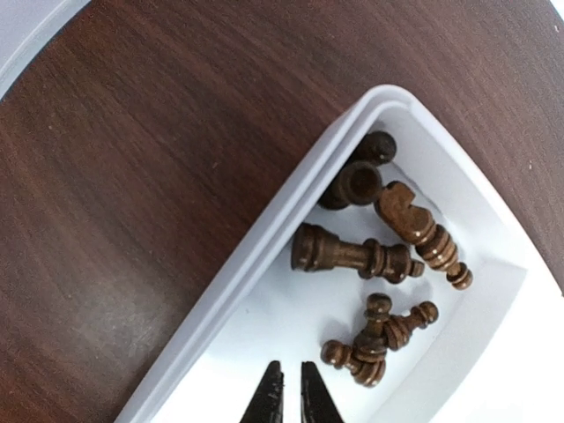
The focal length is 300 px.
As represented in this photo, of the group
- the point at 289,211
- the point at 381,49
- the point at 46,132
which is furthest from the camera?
the point at 381,49

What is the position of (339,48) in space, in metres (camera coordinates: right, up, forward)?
(0.022, 0.078, 0.118)

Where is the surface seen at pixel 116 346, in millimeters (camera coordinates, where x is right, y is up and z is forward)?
(-77, -56, 108)

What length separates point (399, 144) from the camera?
101 millimetres

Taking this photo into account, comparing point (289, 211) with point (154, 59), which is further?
point (154, 59)

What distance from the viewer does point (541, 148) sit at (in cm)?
14.4

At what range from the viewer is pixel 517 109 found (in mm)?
139

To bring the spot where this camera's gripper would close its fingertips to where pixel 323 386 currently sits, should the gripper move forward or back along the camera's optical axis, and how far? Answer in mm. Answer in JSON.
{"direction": "back", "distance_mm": 18}

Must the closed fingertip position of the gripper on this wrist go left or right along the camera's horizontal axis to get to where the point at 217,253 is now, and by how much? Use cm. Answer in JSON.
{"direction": "left", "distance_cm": 3.0}

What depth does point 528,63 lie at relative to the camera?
0.462 ft

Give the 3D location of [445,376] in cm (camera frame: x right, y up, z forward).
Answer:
(7.1, -7.1, 10.9)

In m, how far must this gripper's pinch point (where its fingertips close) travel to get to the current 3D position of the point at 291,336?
0.03

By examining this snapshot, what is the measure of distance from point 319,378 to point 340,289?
0.05 meters

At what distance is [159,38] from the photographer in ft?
0.34

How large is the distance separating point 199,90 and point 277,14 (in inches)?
2.00

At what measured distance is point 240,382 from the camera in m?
0.12

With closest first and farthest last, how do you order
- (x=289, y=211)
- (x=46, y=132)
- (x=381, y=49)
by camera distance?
1. (x=289, y=211)
2. (x=46, y=132)
3. (x=381, y=49)

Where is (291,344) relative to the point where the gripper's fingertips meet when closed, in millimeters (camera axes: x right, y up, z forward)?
(-1, 1, 24)

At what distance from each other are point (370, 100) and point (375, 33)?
7.2 cm

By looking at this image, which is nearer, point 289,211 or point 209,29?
point 289,211

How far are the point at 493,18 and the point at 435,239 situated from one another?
164 millimetres

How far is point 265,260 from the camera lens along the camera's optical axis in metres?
0.08

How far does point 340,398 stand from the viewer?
123 mm

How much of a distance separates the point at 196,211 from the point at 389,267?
0.254 ft

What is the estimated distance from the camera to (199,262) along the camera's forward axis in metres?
0.11

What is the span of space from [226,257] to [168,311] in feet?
0.11
